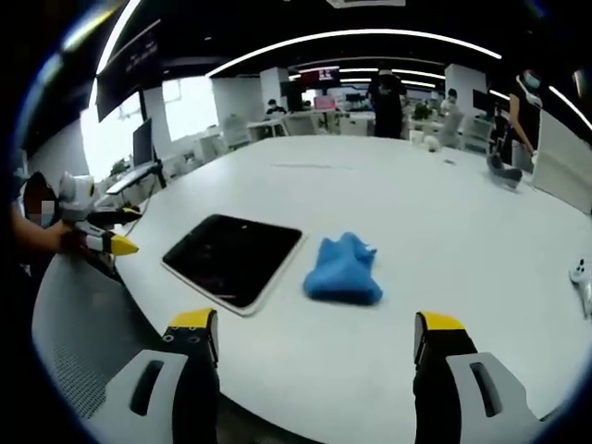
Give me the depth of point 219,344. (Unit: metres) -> Point 219,344 sits about 0.166 m away.
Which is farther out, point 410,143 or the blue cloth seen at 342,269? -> Point 410,143, it's more distant.
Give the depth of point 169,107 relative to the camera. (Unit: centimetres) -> Around 339.1 cm.
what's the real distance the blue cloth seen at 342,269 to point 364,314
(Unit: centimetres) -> I get 5.6 cm.
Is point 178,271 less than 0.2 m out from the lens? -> No
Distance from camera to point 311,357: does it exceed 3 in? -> Yes
